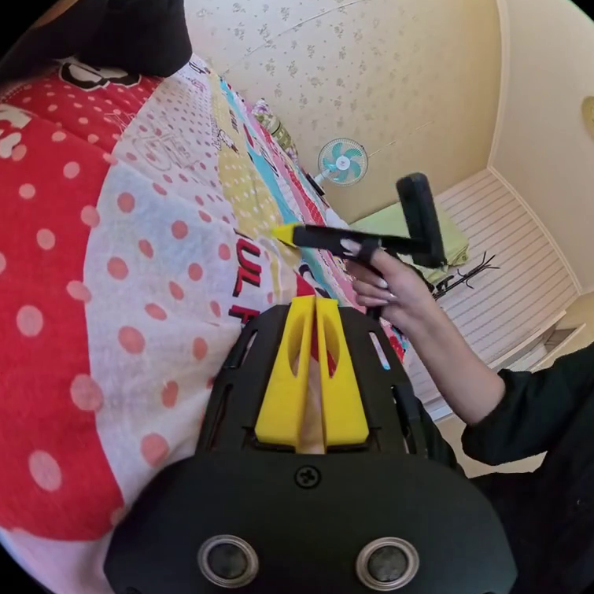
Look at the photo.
1. Quick one: depth of the spot at (510, 309)? Give it in m. Leave out the unit.
1.96
2. Quick one: depth of the spot at (493, 192)? Give it in m. Leave out the unit.
2.27
3. Quick one: depth of the spot at (512, 232)? Give it in m. Leave out the unit.
2.08
4. Quick one: depth of the spot at (305, 142)? Give it in m. Leave out the unit.
1.64
